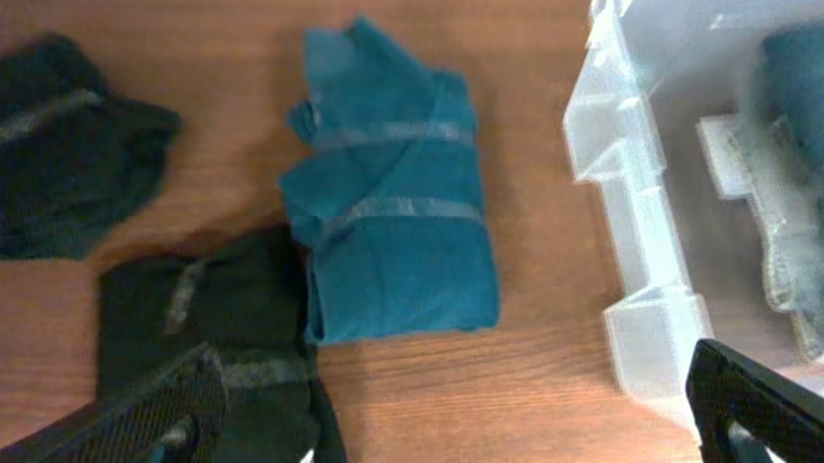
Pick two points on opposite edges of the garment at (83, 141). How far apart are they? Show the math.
True size ~ 15.6 cm
Endpoints: (83, 55), (83, 256)
Size in pixels = 256 - 55 = 201 px
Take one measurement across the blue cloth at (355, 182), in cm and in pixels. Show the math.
True size ~ 13.4 cm
Endpoints: (282, 192), (478, 166)
Size in pixels = sqrt((478 - 282)**2 + (192 - 166)**2) = 198 px
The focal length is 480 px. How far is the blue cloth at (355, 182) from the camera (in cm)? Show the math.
Distance = focal length * true size / size in pixels = 480 * 13.4 / 198 = 32.5 cm
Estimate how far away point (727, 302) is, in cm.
36.7
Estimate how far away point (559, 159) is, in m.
0.398
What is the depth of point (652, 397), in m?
0.306
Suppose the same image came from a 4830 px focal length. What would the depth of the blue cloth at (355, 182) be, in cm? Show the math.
Distance = focal length * true size / size in pixels = 4830 * 13.4 / 198 = 326.9 cm
